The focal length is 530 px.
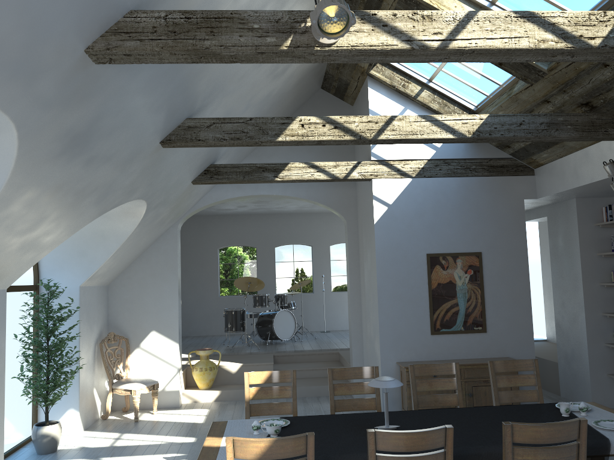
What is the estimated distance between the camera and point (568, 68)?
4881mm

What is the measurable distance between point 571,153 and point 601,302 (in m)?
2.17

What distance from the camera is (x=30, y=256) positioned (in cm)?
465

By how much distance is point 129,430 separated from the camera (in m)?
6.64

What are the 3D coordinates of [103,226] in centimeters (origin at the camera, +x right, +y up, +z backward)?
(-248, 4, -648)

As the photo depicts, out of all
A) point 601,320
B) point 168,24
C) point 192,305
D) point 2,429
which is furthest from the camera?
point 192,305

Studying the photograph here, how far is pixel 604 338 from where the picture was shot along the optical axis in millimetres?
6997

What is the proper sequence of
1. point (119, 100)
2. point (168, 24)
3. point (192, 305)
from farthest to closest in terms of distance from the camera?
point (192, 305) → point (119, 100) → point (168, 24)

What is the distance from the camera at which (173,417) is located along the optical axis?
7.22m

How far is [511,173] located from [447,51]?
451 cm

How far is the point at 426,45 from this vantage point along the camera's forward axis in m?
3.03

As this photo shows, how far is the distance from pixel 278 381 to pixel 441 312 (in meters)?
2.92

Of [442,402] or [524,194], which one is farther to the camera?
[524,194]

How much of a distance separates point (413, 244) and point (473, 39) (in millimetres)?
4105

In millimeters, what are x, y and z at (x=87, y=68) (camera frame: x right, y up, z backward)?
(-1262, 931, -3063)

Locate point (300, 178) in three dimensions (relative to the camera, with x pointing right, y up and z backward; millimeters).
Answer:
(-90, 676, -6932)

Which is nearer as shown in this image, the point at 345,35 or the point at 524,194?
the point at 345,35

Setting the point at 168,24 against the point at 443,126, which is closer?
the point at 168,24

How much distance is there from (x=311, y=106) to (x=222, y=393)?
4.63 m

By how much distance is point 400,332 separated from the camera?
682 cm

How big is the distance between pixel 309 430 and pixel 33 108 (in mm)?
2730

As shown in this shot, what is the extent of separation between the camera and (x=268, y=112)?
7078 mm

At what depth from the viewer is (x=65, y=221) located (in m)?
4.63
